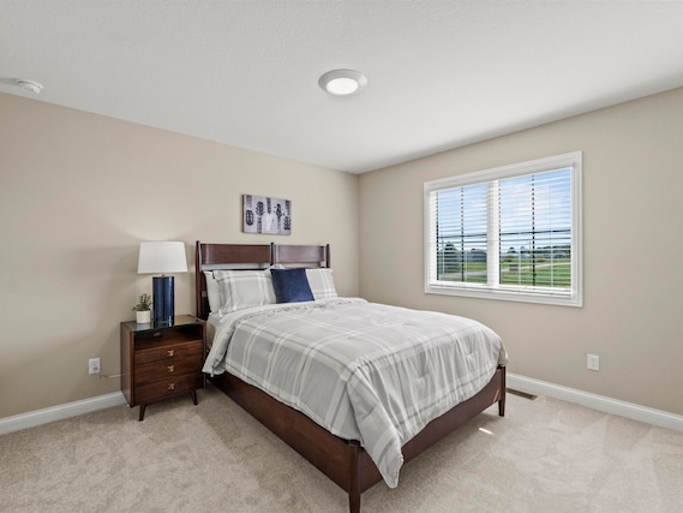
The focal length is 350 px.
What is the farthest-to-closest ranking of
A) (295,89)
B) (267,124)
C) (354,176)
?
1. (354,176)
2. (267,124)
3. (295,89)

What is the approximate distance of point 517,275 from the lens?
346 cm

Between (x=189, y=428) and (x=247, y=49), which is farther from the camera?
(x=189, y=428)

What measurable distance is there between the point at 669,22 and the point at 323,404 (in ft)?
8.90

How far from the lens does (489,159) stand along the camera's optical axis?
359 cm

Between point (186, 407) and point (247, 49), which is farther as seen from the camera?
point (186, 407)

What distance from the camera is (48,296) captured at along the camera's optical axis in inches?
108

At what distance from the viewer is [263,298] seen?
347 cm

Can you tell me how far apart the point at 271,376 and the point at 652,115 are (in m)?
3.36

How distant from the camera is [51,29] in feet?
6.18

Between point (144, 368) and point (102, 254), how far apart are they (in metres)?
1.06

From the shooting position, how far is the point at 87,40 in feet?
6.47

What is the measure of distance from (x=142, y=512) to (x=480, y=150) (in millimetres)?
3927

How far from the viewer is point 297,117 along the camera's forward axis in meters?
3.04

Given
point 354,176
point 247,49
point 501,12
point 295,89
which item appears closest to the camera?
point 501,12

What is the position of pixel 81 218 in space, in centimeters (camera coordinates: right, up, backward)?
(-215, 32, -289)

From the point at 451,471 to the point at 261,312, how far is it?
182 cm

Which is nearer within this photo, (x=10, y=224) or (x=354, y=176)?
(x=10, y=224)

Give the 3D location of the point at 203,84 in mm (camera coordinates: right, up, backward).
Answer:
(-976, 1214, -2472)

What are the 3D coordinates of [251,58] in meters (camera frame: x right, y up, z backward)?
(-0.55, 1.22, -2.15)

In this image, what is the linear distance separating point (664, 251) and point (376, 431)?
2.56m

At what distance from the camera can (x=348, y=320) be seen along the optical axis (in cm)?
273

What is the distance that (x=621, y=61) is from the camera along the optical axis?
2.18 meters
